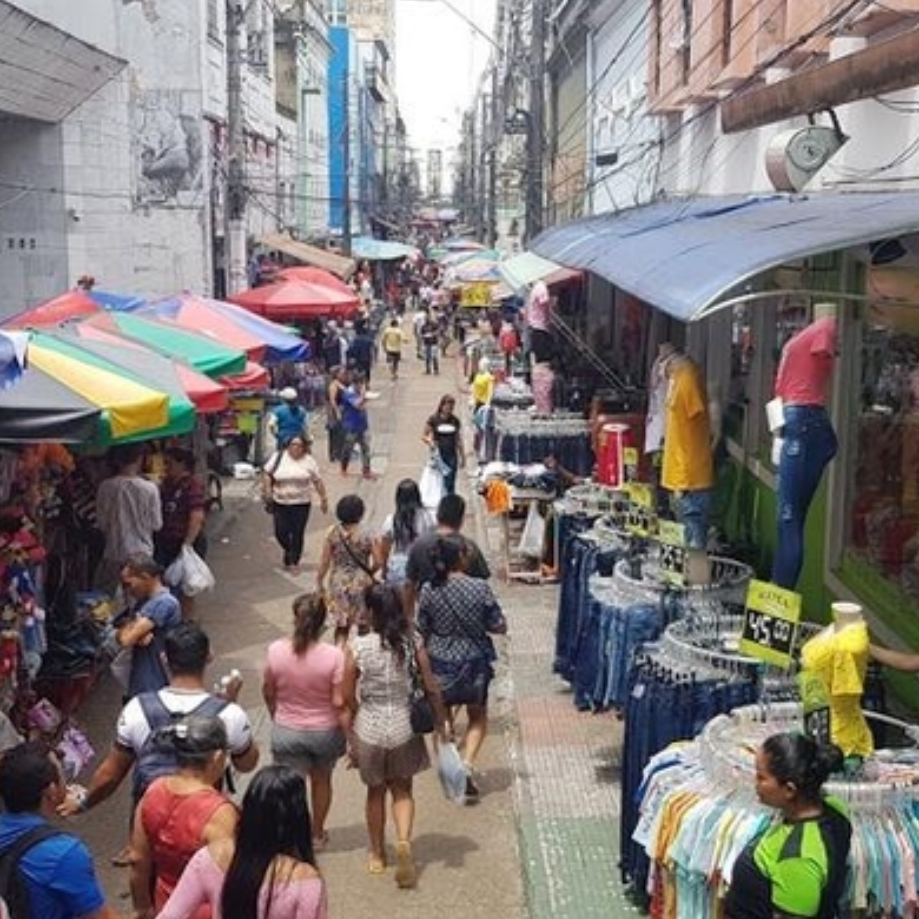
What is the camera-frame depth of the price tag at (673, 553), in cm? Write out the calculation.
Edges: (669, 520), (672, 586)
Real size across the line of sight ≈ 39.2 cm
Size in the image = √((672 - 669)² + (586 - 520)²) = 66 px
Focal length ≈ 1460 px
Distance = focal length · real size / size in the image = 1460 · 39.2 / 66 = 867.2 cm
